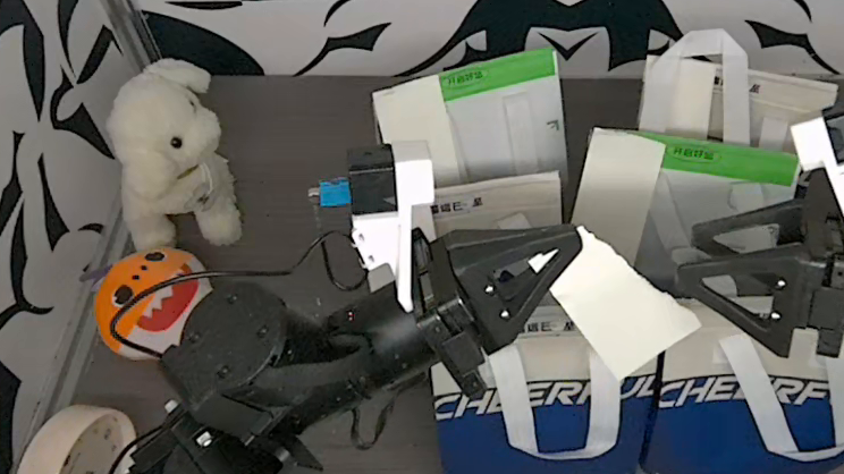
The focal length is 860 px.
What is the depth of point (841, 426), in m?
0.755
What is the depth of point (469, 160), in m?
0.930
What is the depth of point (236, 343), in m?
0.436
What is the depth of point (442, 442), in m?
0.768
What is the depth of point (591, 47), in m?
1.254
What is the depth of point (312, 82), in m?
1.263
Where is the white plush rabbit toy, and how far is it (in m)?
(168, 135), 0.928 m
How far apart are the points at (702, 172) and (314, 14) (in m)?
0.637
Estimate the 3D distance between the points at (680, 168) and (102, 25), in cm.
81.4
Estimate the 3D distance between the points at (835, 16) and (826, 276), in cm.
80.0
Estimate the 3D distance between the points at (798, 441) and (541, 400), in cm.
23.1
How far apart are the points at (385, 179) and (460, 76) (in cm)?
44.9
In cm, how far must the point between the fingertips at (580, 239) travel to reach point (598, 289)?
3.5
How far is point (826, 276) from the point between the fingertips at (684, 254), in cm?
9.4
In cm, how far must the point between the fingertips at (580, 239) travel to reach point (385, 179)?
12.9
